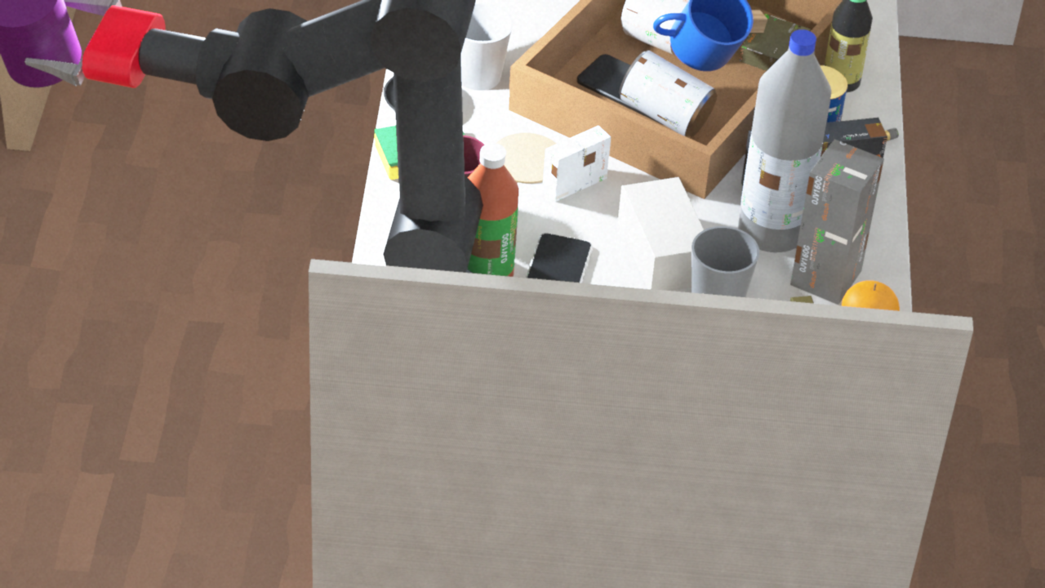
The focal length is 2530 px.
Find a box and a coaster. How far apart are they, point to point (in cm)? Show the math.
Box: at (576, 163), depth ≈ 321.0 cm
Coaster: at (526, 156), depth ≈ 328.6 cm
Difference across the image ≈ 6.6 cm
Depth difference = 328.6 - 321.0 = 7.6 cm
Distance = sqrt(difference across the image^2 + depth difference^2) = sqrt(6.6^2 + 7.6^2) = 10.1 cm
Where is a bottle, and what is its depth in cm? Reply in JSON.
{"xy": [495, 215], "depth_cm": 302.5}
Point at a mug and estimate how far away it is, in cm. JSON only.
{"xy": [707, 32], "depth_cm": 337.8}
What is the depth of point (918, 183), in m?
4.617
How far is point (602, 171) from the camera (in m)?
3.255
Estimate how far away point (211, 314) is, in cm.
428.9
